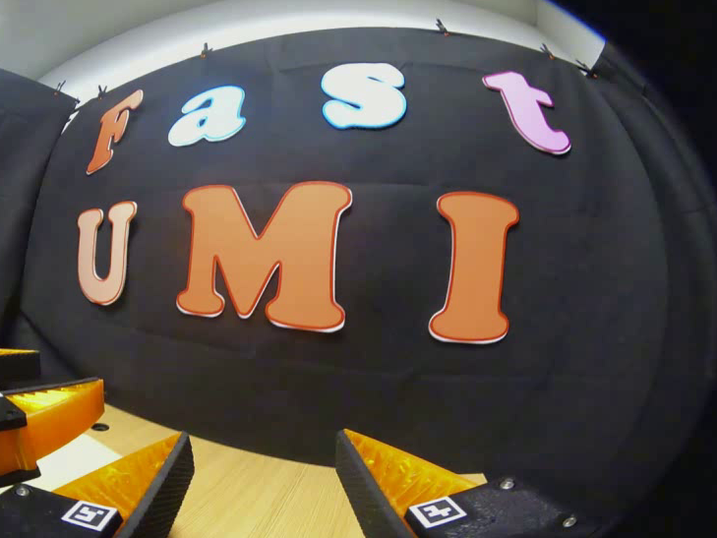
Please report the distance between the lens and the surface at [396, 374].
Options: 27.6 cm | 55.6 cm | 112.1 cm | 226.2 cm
55.6 cm
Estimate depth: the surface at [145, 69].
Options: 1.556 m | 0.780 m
0.780 m
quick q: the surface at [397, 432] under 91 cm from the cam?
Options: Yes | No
Yes
